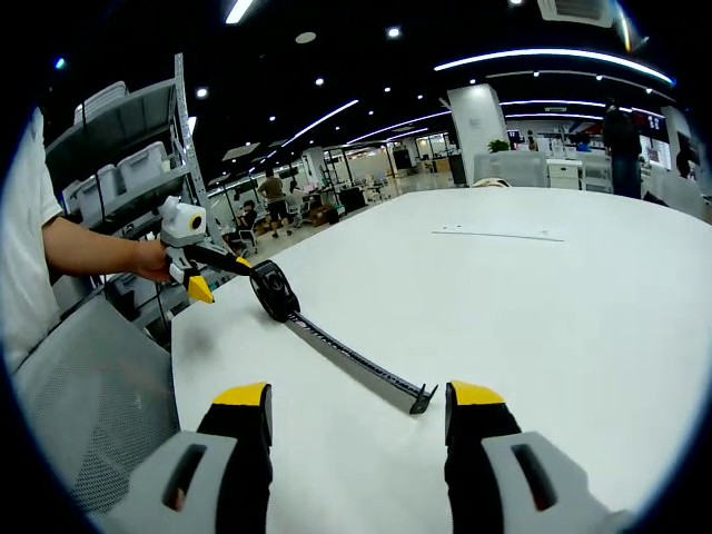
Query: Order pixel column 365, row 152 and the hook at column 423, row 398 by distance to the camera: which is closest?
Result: the hook at column 423, row 398
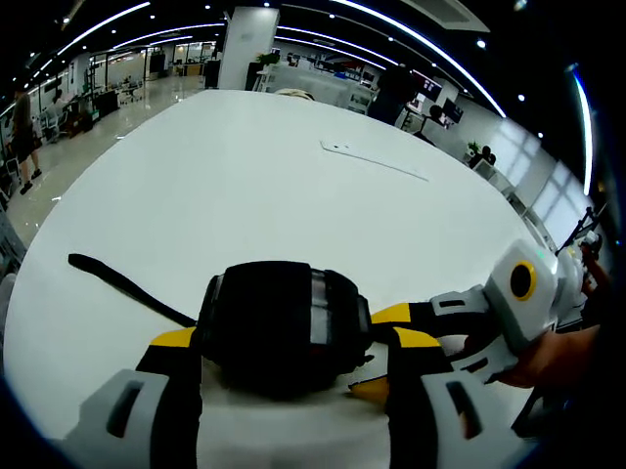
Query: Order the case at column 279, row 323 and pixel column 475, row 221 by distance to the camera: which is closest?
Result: the case at column 279, row 323
